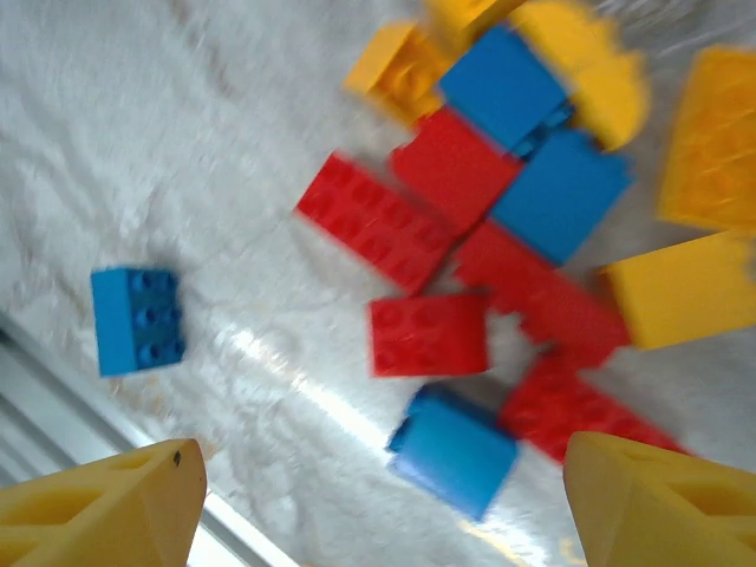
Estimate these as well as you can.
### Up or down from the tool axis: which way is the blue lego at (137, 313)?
down

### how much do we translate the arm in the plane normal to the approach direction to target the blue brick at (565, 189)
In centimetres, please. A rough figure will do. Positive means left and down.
-6, -3

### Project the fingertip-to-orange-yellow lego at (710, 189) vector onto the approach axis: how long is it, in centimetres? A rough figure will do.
9

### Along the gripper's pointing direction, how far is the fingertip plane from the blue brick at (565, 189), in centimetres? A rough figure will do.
9

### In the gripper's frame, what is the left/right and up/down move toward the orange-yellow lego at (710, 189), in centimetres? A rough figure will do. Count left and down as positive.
-11, -3

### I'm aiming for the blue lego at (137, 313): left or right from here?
left

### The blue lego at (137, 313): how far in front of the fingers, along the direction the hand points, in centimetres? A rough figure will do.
11

